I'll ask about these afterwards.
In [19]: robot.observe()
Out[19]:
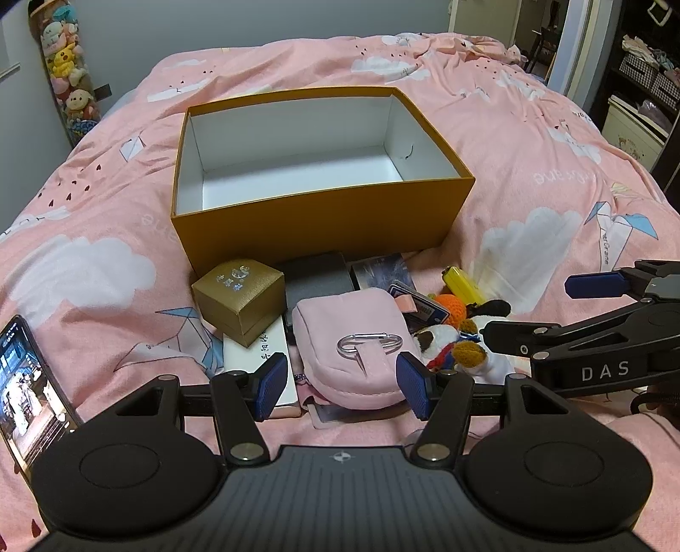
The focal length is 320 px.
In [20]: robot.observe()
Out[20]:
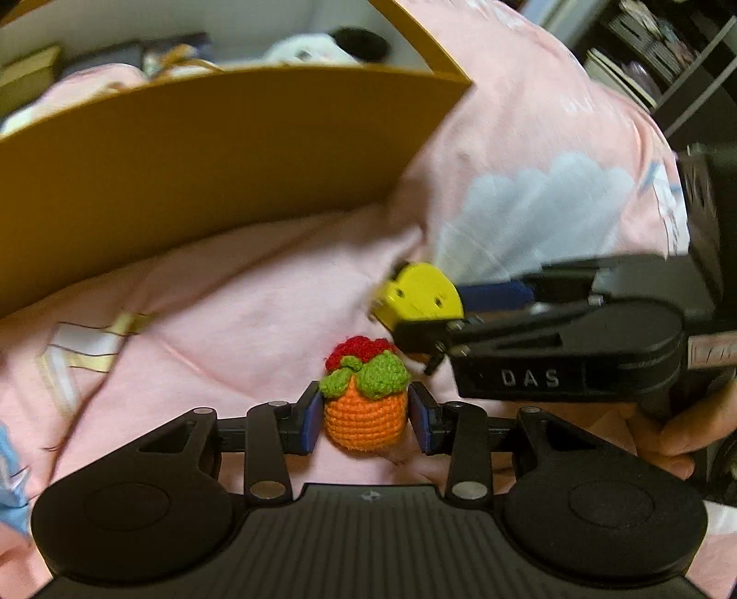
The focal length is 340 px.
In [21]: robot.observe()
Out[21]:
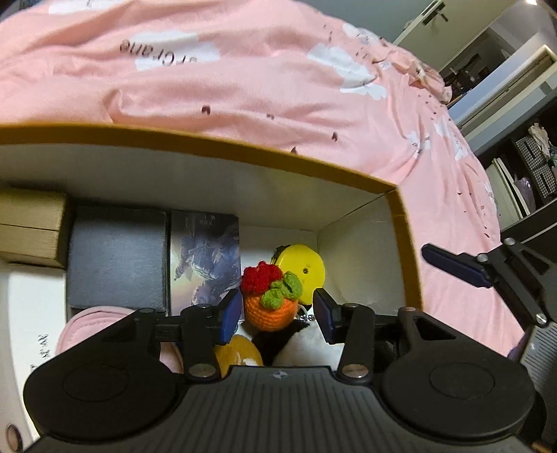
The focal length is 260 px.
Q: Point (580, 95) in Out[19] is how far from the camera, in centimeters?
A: 138.1 centimeters.
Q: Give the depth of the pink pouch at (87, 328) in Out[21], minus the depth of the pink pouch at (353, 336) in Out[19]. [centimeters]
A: -10.4 centimeters.
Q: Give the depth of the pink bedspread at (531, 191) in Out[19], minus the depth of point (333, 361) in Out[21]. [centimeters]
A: 15.2 centimeters.
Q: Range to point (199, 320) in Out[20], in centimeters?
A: 15.0 centimeters.
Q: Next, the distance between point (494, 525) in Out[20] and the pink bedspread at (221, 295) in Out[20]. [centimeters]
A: 15.0 centimeters.
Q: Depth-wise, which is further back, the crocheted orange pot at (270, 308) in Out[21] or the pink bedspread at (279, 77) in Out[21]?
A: The pink bedspread.
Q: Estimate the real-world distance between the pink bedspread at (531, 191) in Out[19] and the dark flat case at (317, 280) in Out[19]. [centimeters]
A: 26.8 centimeters.
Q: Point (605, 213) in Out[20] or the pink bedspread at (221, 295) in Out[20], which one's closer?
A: The pink bedspread at (221, 295) in Out[20].
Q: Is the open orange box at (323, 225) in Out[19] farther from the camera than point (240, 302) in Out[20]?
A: Yes.
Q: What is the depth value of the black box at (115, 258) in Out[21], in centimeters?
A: 14.6 centimeters.
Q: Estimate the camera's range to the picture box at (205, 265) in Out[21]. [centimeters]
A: 18.6 centimeters.
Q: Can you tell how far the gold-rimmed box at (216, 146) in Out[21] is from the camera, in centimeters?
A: 12.2 centimeters.
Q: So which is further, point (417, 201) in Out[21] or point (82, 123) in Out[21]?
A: Point (417, 201) in Out[21].
